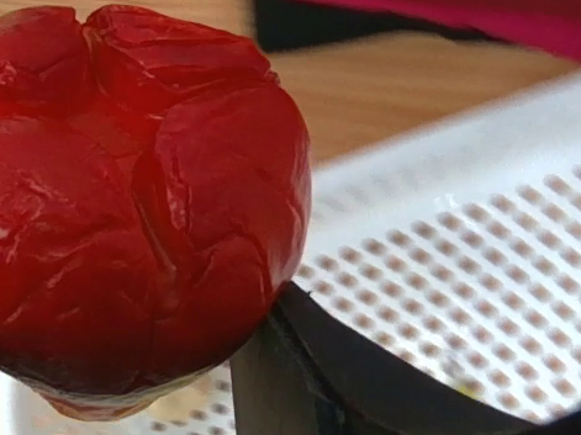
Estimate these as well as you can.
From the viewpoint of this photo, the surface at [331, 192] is 33.5 centimetres away.
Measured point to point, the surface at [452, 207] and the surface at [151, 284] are 31.8 centimetres apart.
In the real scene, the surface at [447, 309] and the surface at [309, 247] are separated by 7.0 centimetres, point to point.
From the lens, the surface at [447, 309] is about 40.7 centimetres away.
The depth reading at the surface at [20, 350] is 9.9 centimetres.
